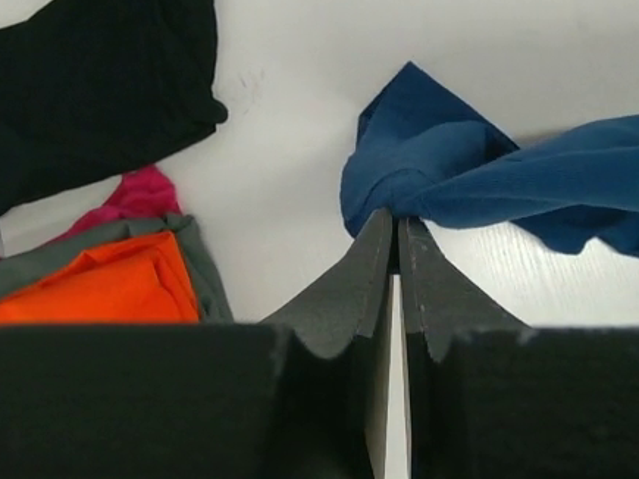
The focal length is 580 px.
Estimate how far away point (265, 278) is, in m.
0.532
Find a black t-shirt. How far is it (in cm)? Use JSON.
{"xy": [68, 103], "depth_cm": 52.1}
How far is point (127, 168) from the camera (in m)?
0.525
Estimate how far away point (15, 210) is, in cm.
54.7
